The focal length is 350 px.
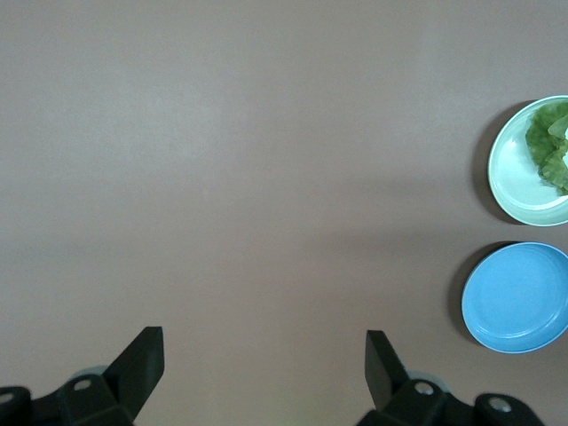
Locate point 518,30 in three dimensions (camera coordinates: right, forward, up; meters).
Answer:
(0.347, 0.512, 0.279)

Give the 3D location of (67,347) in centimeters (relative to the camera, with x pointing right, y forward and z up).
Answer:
(-38.5, 59.6, -22.9)

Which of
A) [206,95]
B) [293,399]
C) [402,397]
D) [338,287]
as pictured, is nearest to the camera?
[402,397]

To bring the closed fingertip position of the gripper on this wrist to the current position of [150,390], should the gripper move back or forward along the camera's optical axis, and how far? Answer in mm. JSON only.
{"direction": "back", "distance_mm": 26}

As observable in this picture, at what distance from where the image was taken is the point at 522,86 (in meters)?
0.526

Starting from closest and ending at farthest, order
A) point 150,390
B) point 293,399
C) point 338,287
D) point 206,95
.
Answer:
point 150,390 → point 206,95 → point 338,287 → point 293,399

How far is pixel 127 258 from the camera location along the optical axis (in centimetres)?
56.8

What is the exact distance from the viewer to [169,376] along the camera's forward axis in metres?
0.609

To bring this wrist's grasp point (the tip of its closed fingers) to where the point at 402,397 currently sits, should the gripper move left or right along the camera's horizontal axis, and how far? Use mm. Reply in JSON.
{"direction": "right", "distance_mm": 45}

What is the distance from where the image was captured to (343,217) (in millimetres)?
560

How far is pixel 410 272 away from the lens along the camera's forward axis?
1.900 feet

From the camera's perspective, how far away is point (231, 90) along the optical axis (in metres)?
0.522

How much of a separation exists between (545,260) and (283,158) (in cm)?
46.6

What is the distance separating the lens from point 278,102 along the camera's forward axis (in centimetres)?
52.6

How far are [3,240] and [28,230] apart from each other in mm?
47

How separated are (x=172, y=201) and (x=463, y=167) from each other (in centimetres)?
47.0

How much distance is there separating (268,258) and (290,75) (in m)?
0.290

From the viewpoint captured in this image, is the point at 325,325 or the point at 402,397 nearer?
the point at 402,397

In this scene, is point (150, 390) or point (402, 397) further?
point (150, 390)

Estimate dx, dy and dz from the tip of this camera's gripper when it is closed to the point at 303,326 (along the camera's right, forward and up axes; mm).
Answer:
(38, 430, -127)

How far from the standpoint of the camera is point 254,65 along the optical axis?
515 millimetres

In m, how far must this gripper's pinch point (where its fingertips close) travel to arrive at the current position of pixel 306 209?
0.402

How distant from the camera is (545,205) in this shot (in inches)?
21.73

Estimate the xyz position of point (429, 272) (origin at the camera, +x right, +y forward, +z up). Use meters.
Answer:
(0.242, 0.579, -0.095)

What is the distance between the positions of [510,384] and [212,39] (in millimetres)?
777

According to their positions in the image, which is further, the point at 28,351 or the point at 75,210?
the point at 28,351

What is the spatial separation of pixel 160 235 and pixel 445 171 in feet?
1.549
